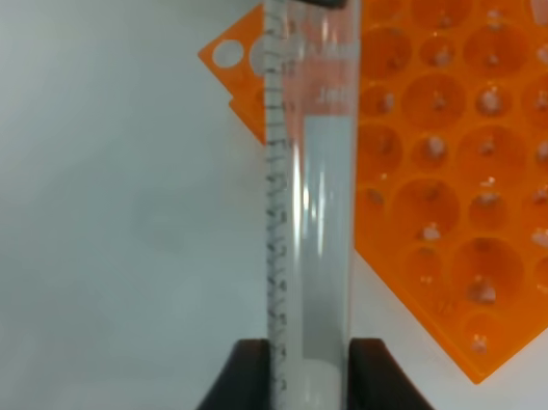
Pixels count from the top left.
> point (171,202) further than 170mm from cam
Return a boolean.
true
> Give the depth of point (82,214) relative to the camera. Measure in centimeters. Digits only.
24.3
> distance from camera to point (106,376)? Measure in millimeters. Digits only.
224
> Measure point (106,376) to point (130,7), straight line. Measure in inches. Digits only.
5.8
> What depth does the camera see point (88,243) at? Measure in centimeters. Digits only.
23.9
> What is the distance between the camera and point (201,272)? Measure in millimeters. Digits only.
229
